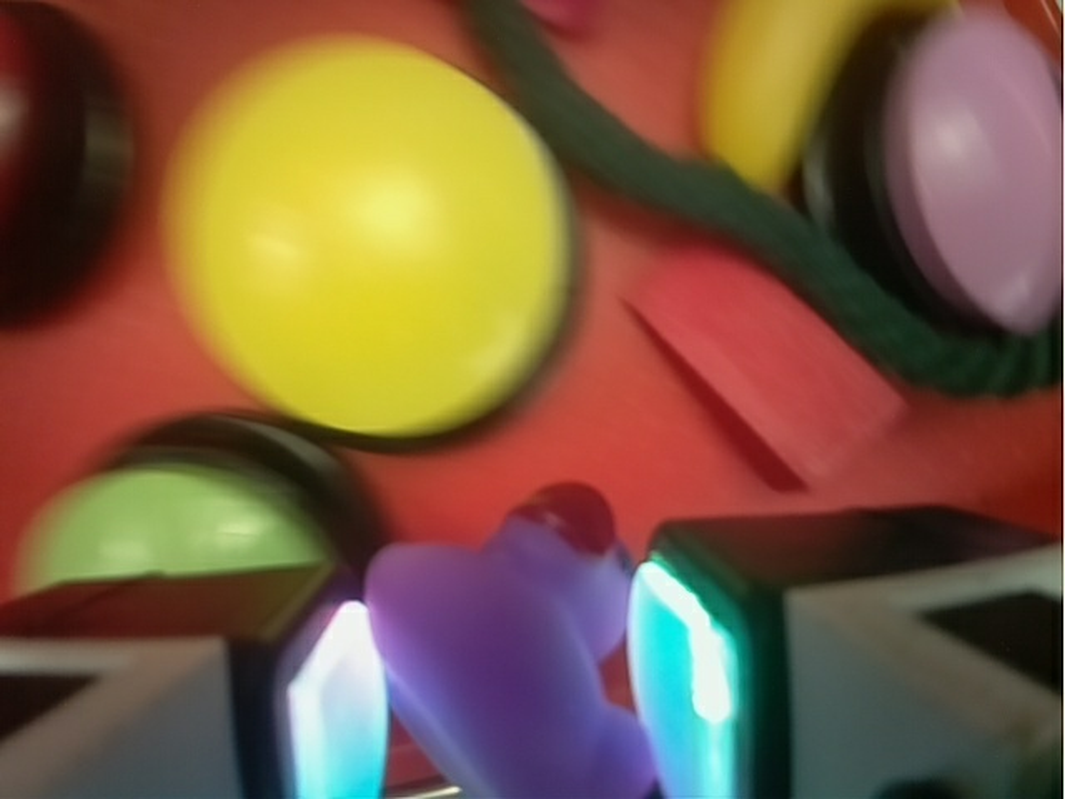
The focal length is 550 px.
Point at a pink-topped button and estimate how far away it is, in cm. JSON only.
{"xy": [974, 109], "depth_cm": 9.4}
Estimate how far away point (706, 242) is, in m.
0.127
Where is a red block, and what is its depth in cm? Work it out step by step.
Location: (801, 400)
Edges: (660, 263), (852, 455)
Span in the image = sqrt((852 - 660)^2 + (455 - 263)^2) = 272 px
Actual span ≈ 6.0 cm
Distance from the camera = focal length * actual span / span in the image = 550 * 6.0 / 272 = 12.1 cm
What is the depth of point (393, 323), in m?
0.099
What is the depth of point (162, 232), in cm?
13.1
